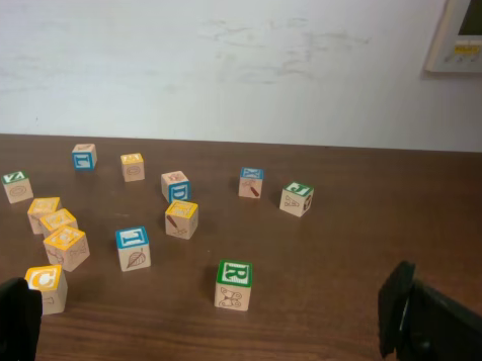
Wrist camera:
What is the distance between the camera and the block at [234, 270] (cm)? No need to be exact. approximately 29 cm
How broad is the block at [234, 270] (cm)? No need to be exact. approximately 3 cm
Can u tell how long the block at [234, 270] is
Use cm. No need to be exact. approximately 4 cm
